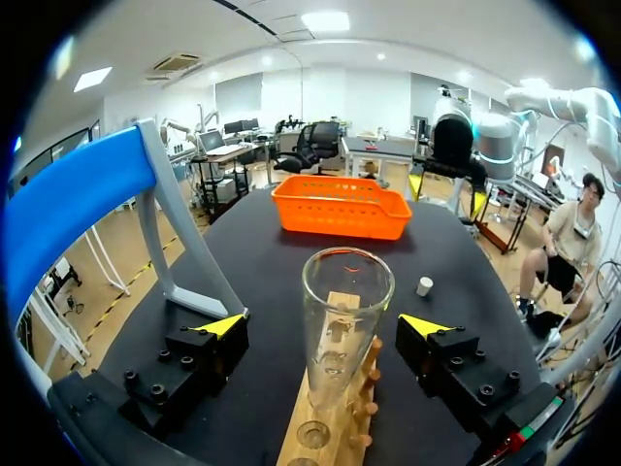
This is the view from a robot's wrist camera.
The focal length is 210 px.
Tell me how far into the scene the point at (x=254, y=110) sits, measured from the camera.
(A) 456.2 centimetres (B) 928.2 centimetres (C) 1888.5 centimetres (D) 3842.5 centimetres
(A) 456.2 centimetres
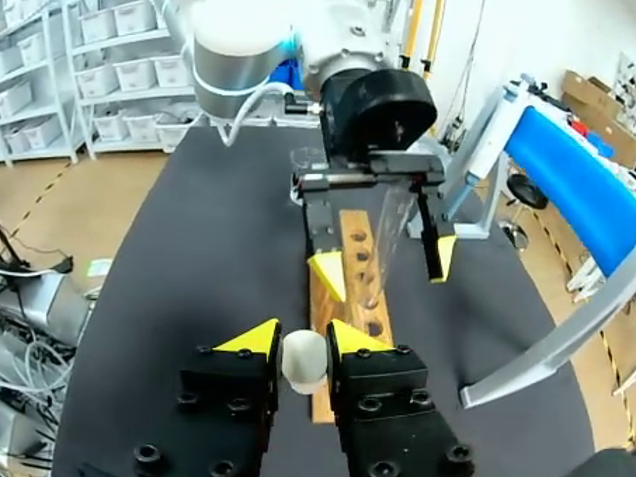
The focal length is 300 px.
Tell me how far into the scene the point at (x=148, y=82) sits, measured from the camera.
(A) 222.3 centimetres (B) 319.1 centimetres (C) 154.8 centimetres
(C) 154.8 centimetres
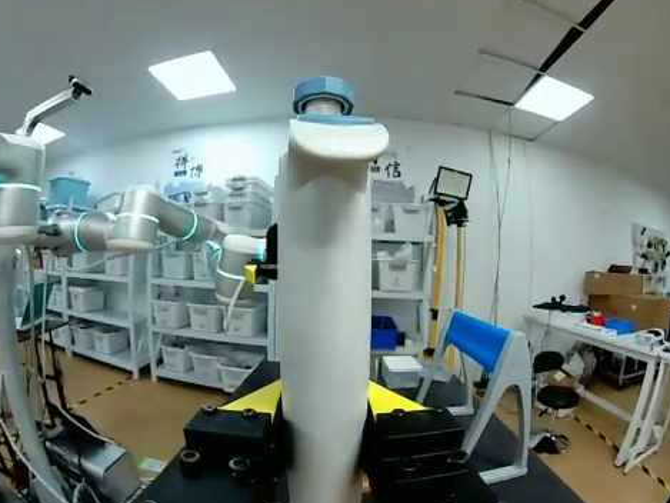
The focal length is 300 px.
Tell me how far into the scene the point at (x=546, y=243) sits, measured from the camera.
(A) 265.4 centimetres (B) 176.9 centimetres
(A) 265.4 centimetres
